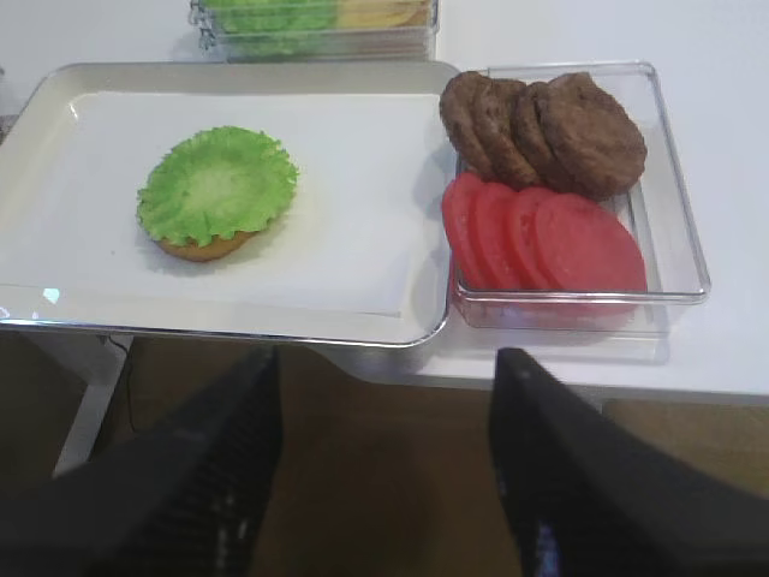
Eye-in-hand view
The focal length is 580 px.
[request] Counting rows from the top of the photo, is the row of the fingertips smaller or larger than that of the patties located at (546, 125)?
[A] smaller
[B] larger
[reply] B
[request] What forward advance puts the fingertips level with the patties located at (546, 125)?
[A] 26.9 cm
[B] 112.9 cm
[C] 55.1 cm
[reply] A
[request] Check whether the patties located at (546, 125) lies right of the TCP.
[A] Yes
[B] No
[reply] A
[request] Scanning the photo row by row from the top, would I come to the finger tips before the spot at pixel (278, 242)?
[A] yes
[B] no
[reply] B
